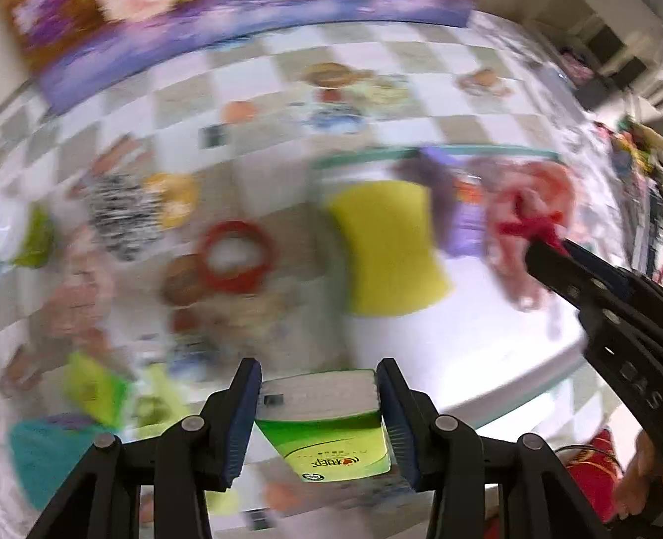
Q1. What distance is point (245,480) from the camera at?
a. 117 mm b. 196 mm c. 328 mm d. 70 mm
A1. b. 196 mm

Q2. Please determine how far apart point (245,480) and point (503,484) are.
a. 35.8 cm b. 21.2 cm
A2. b. 21.2 cm

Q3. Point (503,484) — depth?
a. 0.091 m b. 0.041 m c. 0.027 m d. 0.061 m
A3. d. 0.061 m

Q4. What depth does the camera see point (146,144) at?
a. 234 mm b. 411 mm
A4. a. 234 mm

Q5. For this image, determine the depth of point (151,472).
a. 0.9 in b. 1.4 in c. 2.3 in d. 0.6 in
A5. c. 2.3 in

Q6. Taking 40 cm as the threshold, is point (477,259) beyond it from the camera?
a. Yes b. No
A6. b. No

